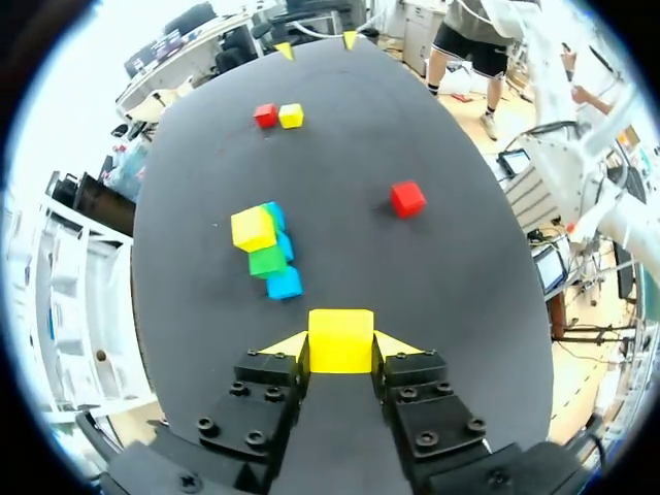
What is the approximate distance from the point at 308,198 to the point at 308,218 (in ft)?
0.095

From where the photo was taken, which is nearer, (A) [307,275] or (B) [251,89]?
(A) [307,275]

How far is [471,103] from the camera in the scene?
130.1 cm

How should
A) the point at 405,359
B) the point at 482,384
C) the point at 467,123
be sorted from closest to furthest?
1. the point at 405,359
2. the point at 482,384
3. the point at 467,123

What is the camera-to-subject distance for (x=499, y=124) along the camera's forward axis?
1.231 m

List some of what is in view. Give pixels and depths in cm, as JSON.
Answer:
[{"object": "red cube", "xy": [407, 199], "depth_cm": 24.1}, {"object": "yellow cube", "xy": [340, 339], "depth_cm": 10.3}]

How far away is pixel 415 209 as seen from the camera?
0.834 feet

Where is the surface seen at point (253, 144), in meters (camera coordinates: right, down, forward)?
(-0.149, -0.184, 0.319)

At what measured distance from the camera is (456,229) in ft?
0.848

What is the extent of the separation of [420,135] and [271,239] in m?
0.283

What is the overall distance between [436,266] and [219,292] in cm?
28.8

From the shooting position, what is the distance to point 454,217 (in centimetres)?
26.3

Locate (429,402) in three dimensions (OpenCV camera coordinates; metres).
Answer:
(0.029, 0.049, 0.054)

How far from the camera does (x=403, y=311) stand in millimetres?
240

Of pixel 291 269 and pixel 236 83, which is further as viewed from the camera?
pixel 236 83

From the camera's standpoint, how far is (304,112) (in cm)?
32.9

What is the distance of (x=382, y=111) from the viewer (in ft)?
1.041

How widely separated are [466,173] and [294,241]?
0.900 feet
